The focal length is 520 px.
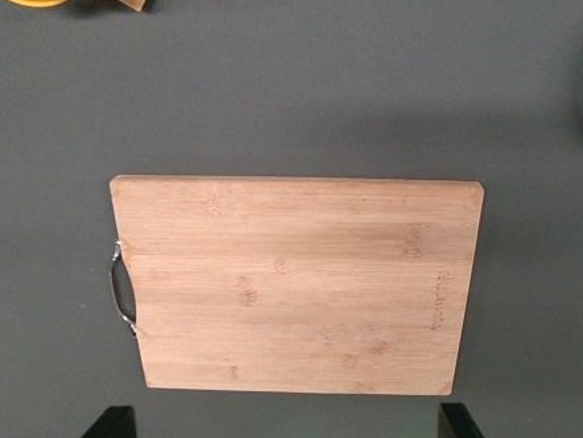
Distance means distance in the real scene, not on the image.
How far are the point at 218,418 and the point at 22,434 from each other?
0.241 m

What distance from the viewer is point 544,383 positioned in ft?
1.762

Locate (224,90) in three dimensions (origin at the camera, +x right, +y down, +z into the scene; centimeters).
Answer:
(-5.5, -10.7, 44.1)

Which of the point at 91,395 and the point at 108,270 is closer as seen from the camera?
the point at 108,270

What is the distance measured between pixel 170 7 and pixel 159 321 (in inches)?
11.51

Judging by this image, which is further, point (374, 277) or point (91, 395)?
point (91, 395)

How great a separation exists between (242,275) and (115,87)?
7.83 inches

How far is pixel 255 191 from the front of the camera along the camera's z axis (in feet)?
1.512

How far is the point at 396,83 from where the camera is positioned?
427 millimetres

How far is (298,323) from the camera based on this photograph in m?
0.514

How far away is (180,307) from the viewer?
51.7cm

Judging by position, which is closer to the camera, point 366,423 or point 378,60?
point 378,60

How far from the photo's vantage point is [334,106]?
1.440ft

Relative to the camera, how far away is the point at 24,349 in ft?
1.861

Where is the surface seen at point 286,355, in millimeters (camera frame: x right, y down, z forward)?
(-5, 142, 531)

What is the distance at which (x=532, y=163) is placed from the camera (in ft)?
1.459

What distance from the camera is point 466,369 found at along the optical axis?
0.537 metres

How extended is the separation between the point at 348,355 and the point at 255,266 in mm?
138

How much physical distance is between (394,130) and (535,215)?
156 millimetres

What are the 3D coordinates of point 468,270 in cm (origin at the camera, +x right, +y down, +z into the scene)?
(16.7, 4.8, 47.6)

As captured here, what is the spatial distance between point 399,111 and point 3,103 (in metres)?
0.339

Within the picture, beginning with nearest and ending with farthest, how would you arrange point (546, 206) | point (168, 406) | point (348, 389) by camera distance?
point (546, 206)
point (348, 389)
point (168, 406)

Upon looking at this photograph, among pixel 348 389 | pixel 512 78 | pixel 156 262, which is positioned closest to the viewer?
pixel 512 78
